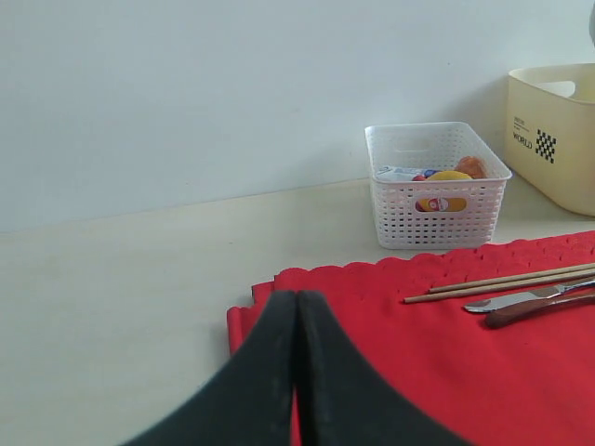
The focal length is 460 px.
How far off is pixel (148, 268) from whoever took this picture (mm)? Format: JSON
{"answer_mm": 540}
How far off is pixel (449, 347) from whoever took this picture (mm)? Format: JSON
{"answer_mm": 379}
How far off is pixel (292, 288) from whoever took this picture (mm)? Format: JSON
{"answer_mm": 466}
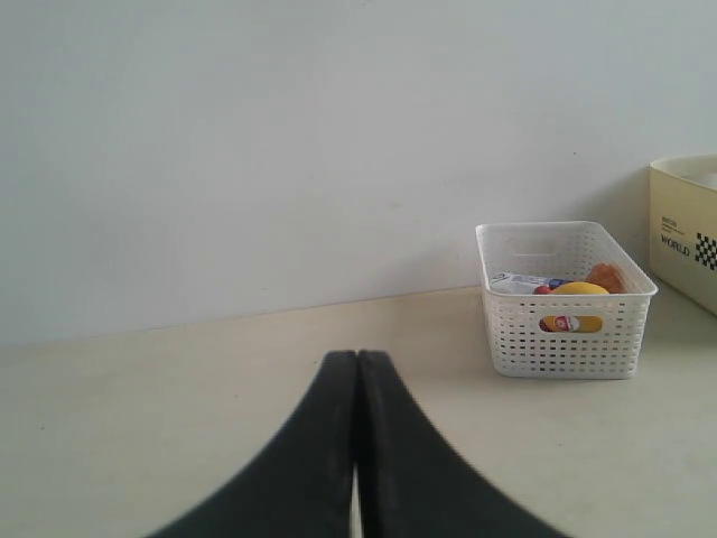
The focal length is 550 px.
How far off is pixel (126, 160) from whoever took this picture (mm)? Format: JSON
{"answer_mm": 607}
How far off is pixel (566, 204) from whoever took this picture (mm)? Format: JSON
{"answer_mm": 730}
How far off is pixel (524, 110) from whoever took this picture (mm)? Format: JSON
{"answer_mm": 674}
